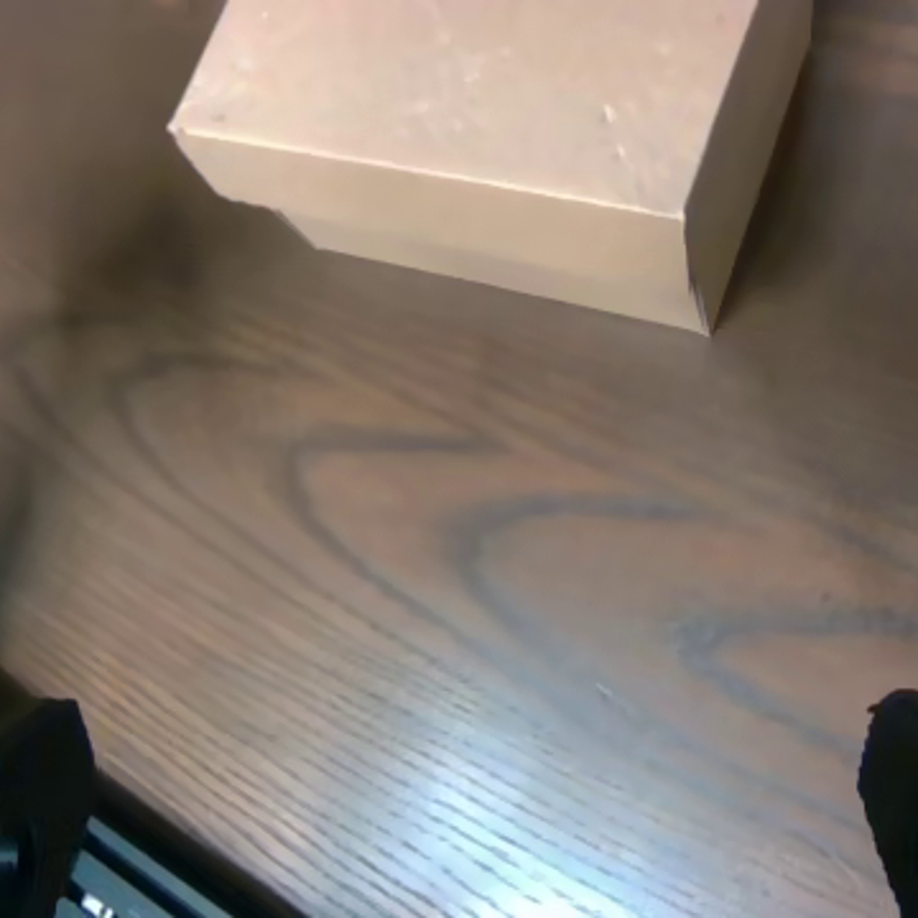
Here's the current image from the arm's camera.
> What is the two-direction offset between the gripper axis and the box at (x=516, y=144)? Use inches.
0.5 in right, 2.1 in up
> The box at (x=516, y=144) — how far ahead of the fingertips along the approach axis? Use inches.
7.6 in
